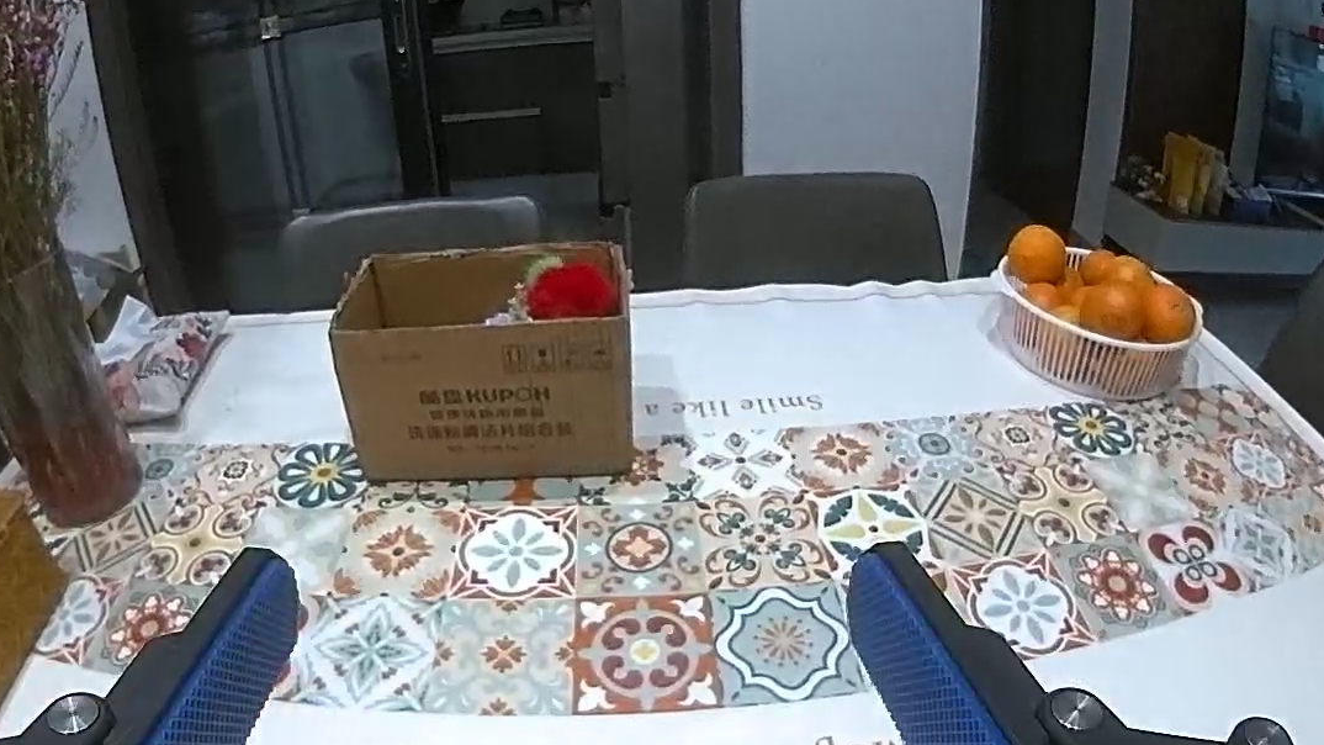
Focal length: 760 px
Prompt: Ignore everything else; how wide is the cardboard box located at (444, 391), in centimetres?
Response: 23.0 cm

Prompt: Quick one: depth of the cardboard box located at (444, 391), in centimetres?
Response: 58.8 cm

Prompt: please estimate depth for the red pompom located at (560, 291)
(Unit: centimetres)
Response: 64.5 cm

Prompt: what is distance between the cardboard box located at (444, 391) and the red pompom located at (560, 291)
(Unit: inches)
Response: 5.3 in

